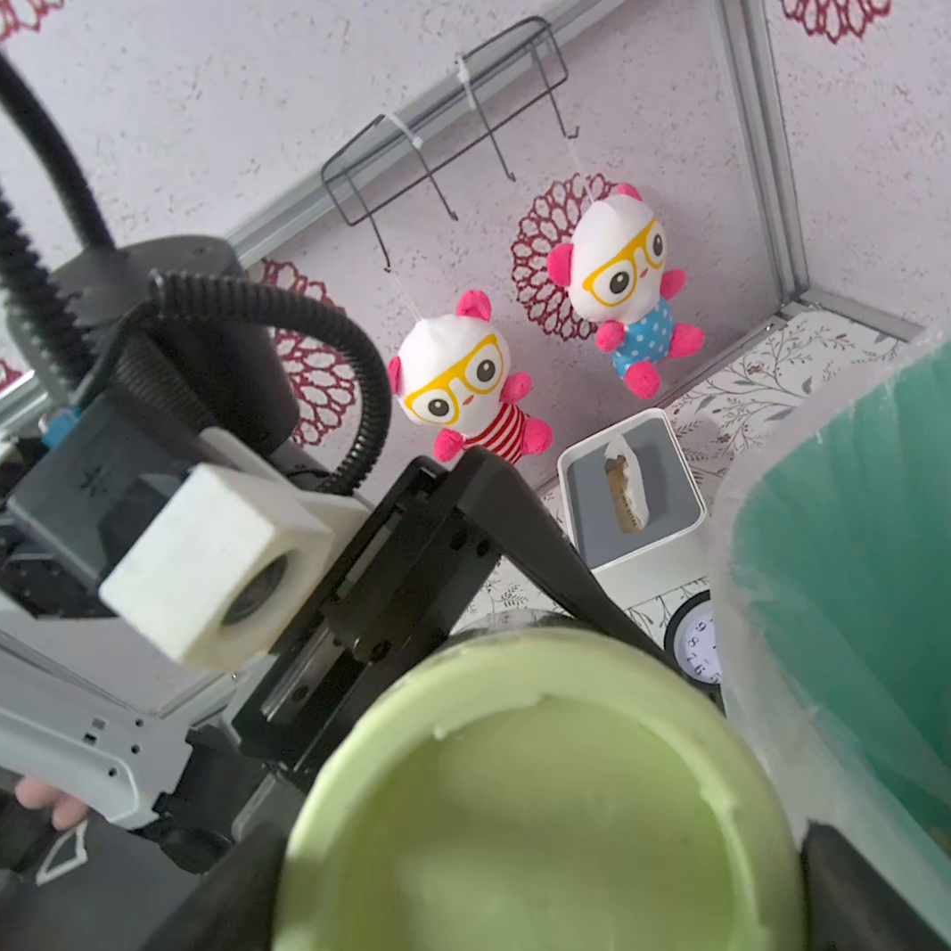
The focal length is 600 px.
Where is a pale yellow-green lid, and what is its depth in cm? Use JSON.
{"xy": [543, 881], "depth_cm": 8.6}
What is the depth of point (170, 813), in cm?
42.7
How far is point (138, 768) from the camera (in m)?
0.42
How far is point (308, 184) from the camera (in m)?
0.55
